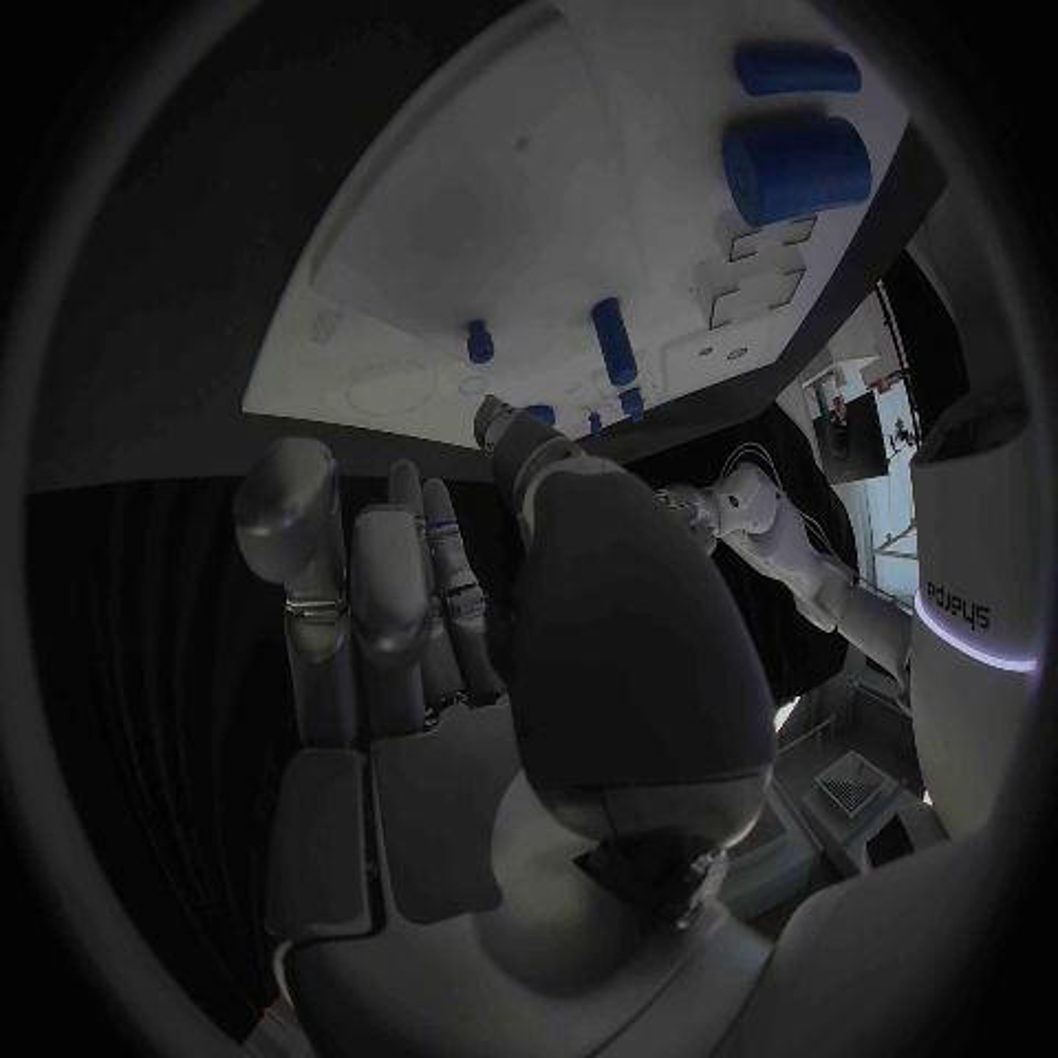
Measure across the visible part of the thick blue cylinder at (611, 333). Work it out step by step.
Physical size ~ 3.9 cm
Edge pixels: (603, 302), (626, 385)
Apparent size = sqrt((626 - 603)**2 + (385 - 302)**2) = 86 px
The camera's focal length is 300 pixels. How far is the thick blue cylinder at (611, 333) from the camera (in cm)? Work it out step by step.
Distance = focal length * physical size / apparent size = 300 * 3.9 / 86 = 13.6 cm
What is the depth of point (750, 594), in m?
1.14
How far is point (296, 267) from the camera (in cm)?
8.0
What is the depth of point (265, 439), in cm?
16.7
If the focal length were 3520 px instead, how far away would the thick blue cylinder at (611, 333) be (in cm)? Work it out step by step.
Distance = focal length * physical size / apparent size = 3520 * 3.9 / 86 = 159.6 cm
